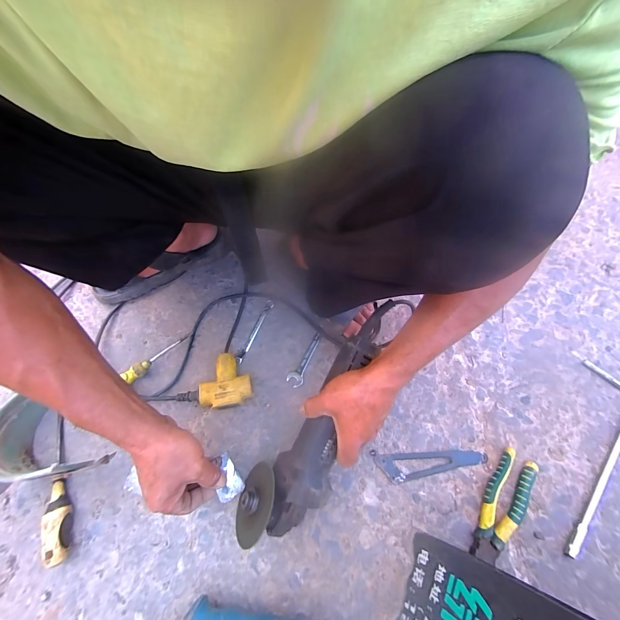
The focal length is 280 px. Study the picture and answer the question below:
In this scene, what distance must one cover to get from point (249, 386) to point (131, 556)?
27.8 centimetres

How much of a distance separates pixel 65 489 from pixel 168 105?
0.55 meters

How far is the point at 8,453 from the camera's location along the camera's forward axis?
0.41 m

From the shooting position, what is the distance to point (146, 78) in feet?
0.53

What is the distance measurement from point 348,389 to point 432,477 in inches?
9.68

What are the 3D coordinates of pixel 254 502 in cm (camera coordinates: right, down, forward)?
(-6.8, 23.4, 33.7)

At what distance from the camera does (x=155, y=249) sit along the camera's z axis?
476mm

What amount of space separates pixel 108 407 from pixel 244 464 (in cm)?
23.1

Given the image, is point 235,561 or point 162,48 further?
point 235,561

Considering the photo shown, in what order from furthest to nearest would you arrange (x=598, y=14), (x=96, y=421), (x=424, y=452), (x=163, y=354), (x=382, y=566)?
(x=163, y=354), (x=424, y=452), (x=382, y=566), (x=96, y=421), (x=598, y=14)

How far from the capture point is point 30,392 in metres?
0.26

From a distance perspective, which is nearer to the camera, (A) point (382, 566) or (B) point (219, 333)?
(A) point (382, 566)

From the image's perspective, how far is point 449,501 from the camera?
0.42 metres

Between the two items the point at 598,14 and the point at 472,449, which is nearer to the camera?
the point at 598,14

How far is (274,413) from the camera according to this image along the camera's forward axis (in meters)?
0.47

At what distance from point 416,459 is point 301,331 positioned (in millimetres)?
287

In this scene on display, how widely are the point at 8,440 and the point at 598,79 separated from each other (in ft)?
2.44

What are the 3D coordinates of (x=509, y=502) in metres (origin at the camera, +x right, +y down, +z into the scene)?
(0.299, 0.289, 0.417)

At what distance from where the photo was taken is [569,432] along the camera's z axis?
0.46 meters

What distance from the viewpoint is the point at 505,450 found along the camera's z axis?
444mm

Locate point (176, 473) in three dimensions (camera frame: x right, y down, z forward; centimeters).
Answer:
(-14.7, 18.0, 30.6)

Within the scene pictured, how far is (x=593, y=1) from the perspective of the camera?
0.12 metres

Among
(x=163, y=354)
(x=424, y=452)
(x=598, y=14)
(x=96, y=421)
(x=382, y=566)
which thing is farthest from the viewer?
(x=163, y=354)
